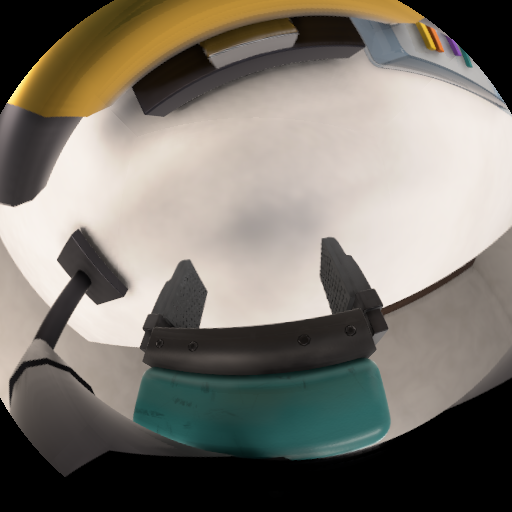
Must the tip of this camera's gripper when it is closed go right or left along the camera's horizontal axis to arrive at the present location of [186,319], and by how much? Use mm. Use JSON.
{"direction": "left", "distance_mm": 47}

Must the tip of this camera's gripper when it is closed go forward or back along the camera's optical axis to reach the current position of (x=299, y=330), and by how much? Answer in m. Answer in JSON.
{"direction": "back", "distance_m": 0.071}

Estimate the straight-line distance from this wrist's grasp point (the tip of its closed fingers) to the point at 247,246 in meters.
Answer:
0.067

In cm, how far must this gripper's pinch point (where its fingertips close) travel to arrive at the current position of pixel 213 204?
8.0

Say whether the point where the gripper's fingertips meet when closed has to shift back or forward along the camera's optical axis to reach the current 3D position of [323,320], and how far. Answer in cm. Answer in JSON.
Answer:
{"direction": "back", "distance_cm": 7.1}

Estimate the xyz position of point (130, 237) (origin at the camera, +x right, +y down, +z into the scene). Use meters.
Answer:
(-0.160, -0.024, 0.185)

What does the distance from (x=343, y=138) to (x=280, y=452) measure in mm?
198

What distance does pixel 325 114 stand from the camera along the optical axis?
10.8 centimetres

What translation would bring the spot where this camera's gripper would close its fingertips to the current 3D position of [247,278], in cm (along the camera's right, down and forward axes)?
(-1.2, 1.9, 9.3)

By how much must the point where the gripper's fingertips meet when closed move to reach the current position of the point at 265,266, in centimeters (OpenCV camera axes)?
(1.0, 0.3, 8.0)

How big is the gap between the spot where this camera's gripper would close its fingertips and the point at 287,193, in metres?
0.078

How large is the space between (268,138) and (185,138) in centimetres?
7.3

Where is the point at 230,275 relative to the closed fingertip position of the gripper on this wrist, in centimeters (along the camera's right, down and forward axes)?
(-3.4, 1.5, 9.0)

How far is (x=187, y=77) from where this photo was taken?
0.061 meters

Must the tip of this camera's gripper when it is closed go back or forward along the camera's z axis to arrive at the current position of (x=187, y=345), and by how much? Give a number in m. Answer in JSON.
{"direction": "back", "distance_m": 0.069}

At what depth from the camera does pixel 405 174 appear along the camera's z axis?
0.130 metres

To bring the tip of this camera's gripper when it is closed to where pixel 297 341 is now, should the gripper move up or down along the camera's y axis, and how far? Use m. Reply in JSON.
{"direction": "down", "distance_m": 0.021}

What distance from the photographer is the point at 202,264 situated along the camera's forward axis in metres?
0.210

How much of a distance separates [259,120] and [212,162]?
5.5 cm

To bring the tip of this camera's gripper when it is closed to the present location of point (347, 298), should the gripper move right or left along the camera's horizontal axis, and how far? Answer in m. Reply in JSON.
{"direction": "right", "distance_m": 0.044}
